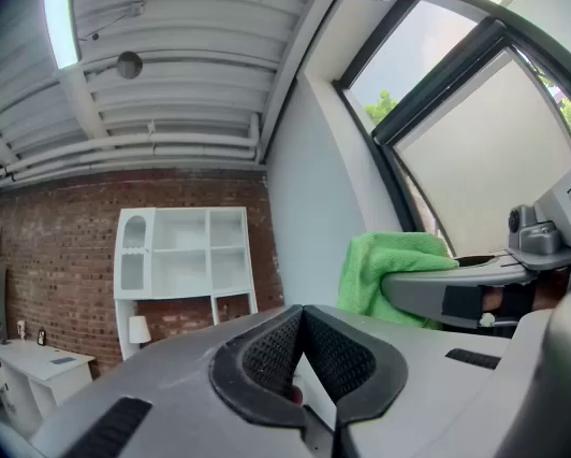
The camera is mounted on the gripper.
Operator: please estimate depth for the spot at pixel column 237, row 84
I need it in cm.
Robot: about 114.1 cm
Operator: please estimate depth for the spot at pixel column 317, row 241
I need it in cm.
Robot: about 90.7 cm
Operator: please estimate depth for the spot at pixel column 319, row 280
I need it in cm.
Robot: about 90.7 cm
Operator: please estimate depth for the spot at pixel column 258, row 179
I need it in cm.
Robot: about 180.4 cm
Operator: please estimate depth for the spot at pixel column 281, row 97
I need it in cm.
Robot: about 114.6 cm
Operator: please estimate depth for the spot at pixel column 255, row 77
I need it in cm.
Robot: about 111.4 cm
